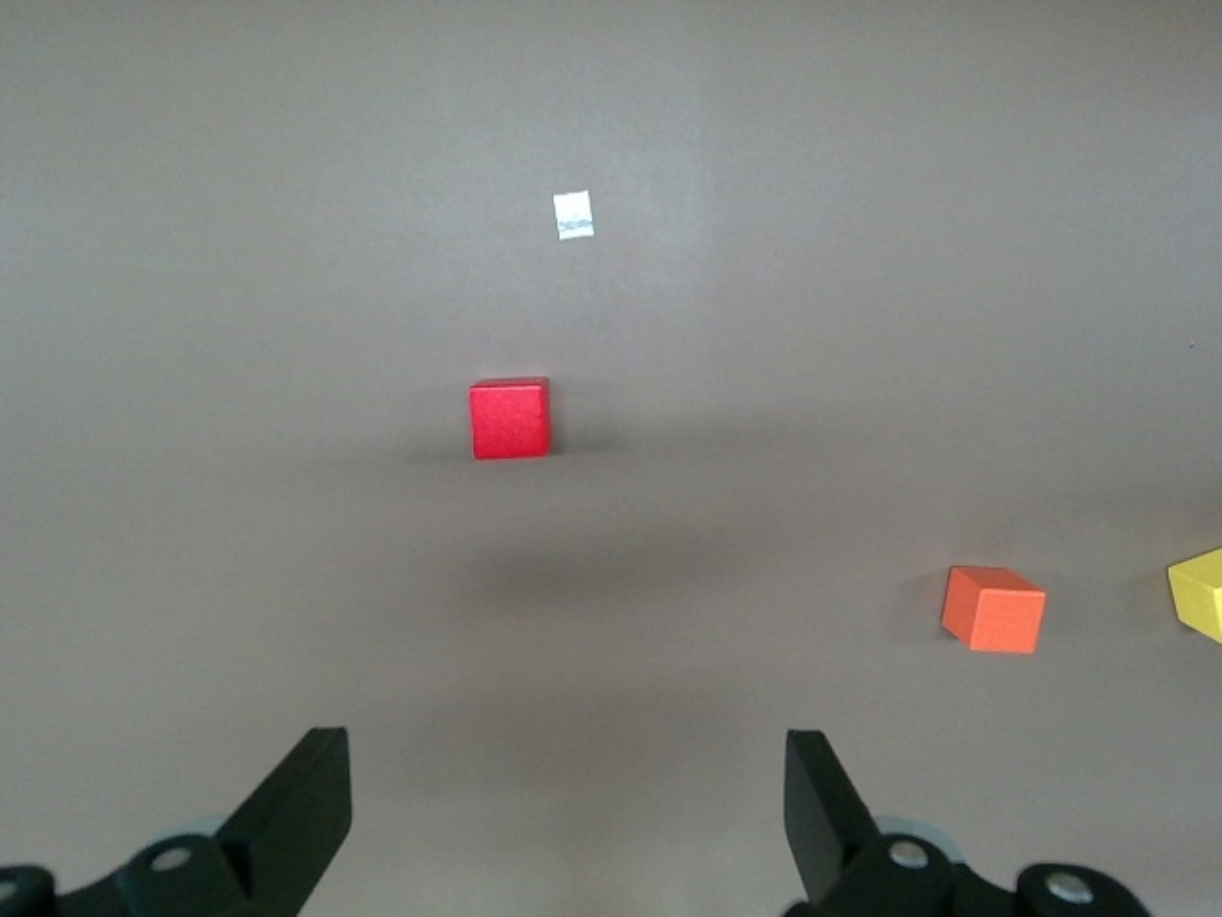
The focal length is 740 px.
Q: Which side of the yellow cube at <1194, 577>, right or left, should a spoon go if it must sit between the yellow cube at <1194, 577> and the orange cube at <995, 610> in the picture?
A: left
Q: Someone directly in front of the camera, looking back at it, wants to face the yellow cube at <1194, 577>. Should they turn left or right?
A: left
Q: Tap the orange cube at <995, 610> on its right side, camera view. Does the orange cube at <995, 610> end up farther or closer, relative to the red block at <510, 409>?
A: closer
